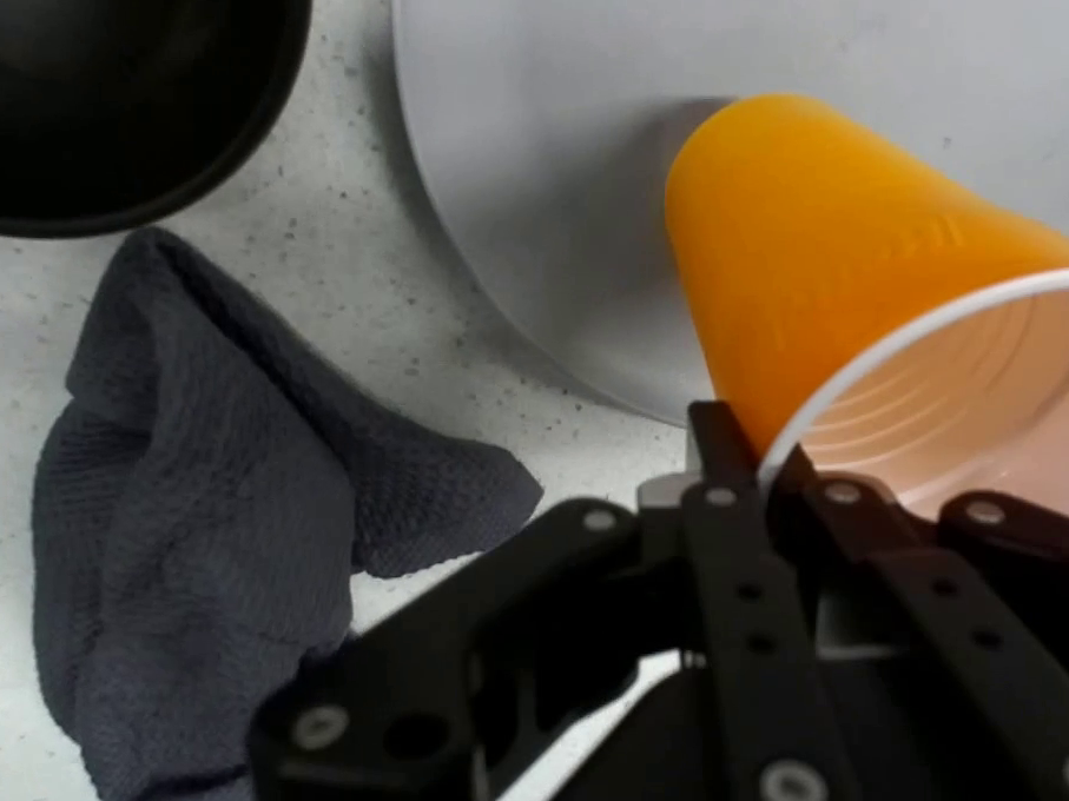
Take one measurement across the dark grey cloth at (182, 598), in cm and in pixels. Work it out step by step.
True size ≈ 14.4 cm
Edges: (82, 753), (332, 370)
Size in the image = √((332 - 82)² + (753 - 370)²) = 457 px
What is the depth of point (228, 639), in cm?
25.3
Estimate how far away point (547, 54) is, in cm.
23.6
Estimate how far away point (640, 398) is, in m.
0.294
